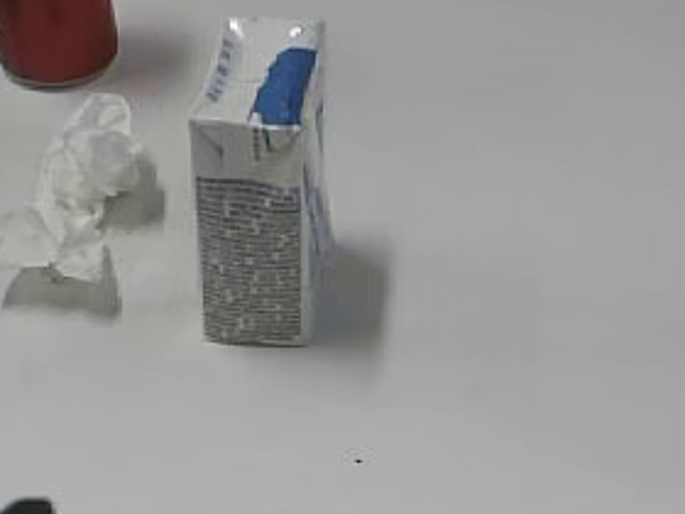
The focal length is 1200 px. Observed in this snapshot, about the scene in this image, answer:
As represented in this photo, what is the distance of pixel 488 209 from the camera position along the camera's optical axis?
0.512 metres

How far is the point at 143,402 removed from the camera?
0.433 meters

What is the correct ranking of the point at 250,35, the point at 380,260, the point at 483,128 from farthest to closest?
the point at 483,128, the point at 380,260, the point at 250,35

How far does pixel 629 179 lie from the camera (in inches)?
20.78

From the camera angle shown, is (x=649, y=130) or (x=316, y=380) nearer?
(x=316, y=380)

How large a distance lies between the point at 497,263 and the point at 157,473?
16.5cm

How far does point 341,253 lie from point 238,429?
0.099m

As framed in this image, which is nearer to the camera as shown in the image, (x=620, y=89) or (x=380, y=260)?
(x=380, y=260)

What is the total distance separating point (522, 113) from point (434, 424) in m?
0.192

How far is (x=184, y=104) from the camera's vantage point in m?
0.563

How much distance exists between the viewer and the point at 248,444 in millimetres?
419

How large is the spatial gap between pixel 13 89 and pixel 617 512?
0.338 meters

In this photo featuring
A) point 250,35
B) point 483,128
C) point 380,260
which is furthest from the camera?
point 483,128

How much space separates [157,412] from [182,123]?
169 millimetres

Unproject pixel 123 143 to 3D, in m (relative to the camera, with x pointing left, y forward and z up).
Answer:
(0.087, 0.489, 0.045)

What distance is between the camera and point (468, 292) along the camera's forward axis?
47.5cm

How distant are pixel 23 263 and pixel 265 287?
0.094 meters

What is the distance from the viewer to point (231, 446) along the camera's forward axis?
0.418 m

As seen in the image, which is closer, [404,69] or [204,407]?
[204,407]

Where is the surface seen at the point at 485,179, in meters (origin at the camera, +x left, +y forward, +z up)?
(-0.063, 0.527, 0.034)

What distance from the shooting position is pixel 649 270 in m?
0.485

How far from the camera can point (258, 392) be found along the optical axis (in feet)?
1.430

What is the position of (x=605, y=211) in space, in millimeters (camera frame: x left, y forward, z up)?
(-113, 511, 19)
